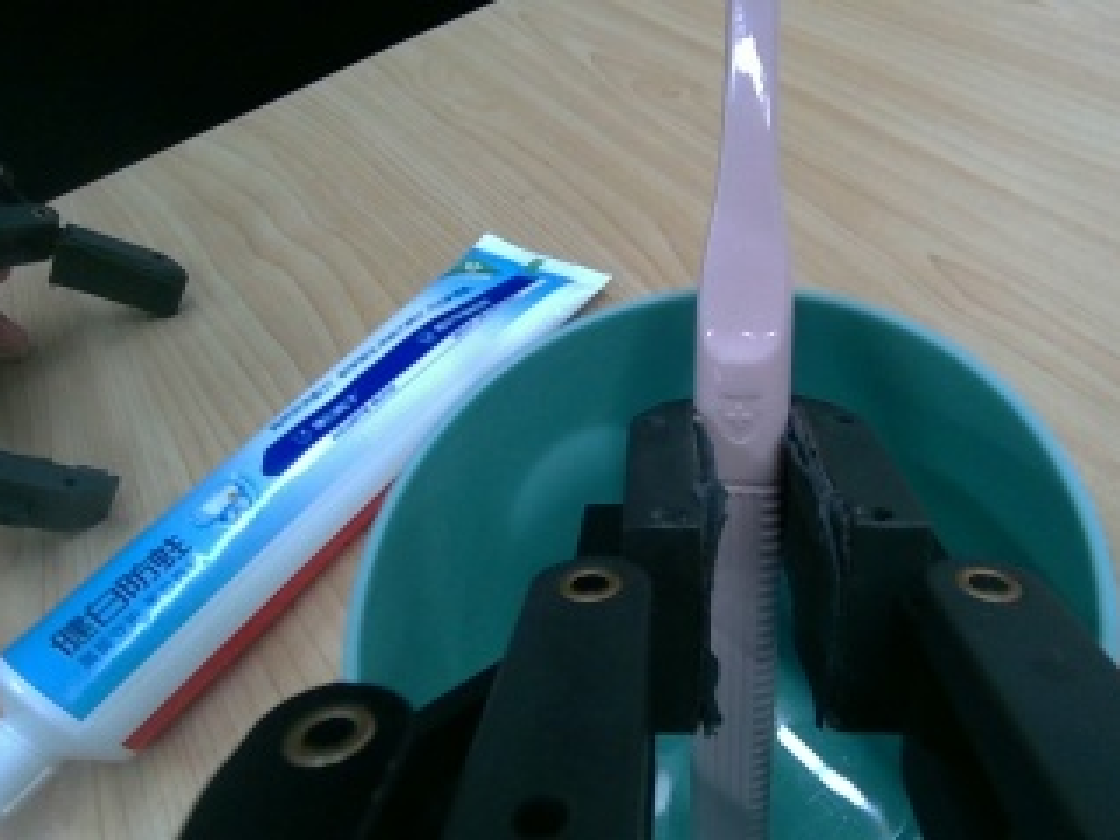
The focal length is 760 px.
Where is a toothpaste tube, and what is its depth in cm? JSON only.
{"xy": [110, 663], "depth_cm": 16.9}
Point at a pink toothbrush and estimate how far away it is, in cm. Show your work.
Pixel: (743, 302)
Edge pixels: (701, 420), (785, 420)
Size in pixels = 785 − 701 = 84 px
Real size ≈ 1.1 cm
Depth = focal length × real size ÷ size in pixels = 760 × 1.1 ÷ 84 = 10.0 cm
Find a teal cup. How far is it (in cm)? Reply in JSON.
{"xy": [519, 463], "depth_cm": 11.8}
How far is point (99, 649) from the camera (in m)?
0.17
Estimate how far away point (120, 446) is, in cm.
25.7
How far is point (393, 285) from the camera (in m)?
0.29
